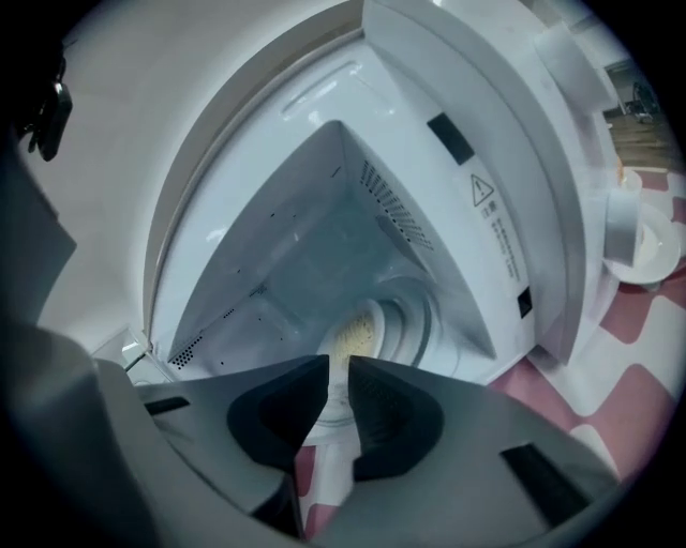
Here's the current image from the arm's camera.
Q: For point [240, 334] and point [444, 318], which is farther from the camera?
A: I'd go with point [240, 334].
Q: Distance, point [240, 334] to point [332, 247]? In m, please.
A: Somewhere around 0.237 m.
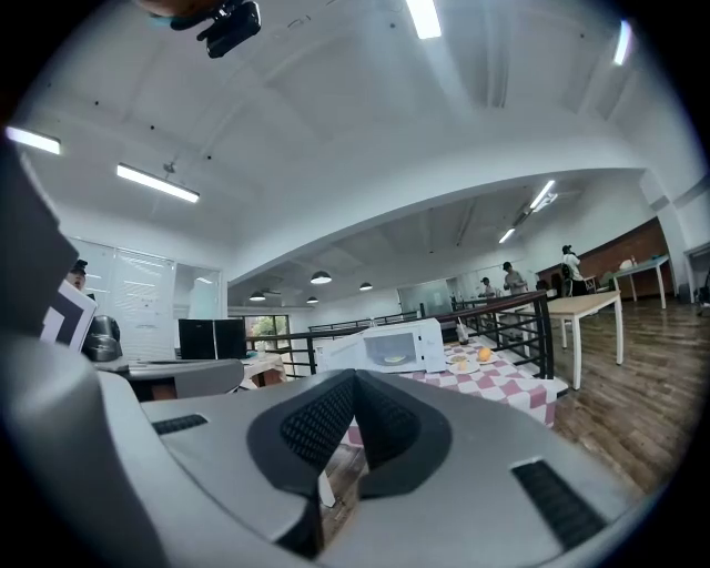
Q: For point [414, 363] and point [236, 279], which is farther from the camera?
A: I'd go with point [236, 279].
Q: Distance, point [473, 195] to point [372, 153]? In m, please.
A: Somewhere around 1.314 m.
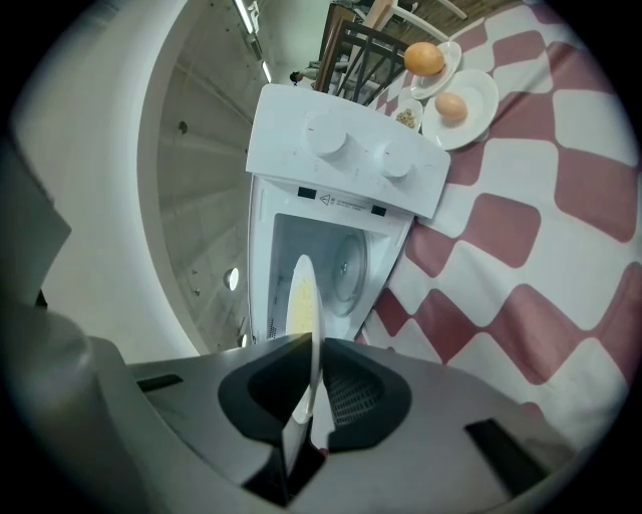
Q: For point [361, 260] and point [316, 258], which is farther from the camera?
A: I'd go with point [316, 258].
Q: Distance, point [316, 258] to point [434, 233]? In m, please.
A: Somewhere around 0.371 m.
